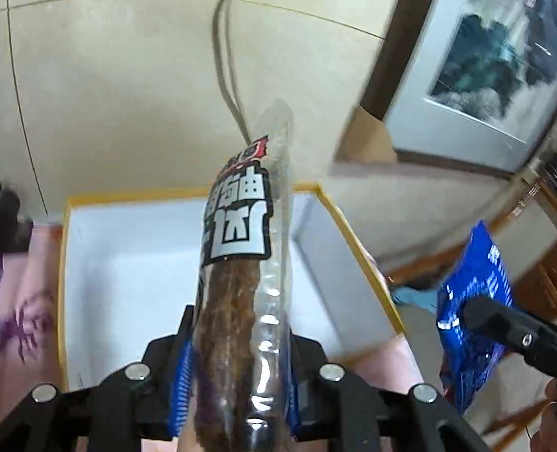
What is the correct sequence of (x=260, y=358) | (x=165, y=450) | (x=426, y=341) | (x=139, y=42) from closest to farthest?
(x=260, y=358) < (x=165, y=450) < (x=139, y=42) < (x=426, y=341)

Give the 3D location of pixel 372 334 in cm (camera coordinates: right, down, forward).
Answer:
(11.4, 12.6, 34.3)

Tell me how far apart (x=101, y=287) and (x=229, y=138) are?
270 mm

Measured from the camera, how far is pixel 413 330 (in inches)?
30.48

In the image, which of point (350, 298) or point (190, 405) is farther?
point (350, 298)

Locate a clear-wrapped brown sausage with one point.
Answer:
(238, 332)

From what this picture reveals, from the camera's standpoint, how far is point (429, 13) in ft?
1.012

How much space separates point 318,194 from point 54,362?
0.400 meters

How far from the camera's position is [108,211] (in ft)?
1.058

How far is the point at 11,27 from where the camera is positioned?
0.195 meters

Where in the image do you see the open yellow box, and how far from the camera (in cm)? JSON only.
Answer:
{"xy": [126, 287], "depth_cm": 36.4}

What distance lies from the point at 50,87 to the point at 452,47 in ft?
1.835

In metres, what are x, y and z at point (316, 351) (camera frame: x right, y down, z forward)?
(0.012, 0.037, 0.087)

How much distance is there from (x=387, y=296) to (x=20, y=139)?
0.499m

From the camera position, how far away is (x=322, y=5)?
316 millimetres

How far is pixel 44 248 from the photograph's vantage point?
1.178 feet

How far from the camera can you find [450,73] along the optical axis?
409mm

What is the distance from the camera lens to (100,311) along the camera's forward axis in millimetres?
326

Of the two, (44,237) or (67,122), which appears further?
(44,237)
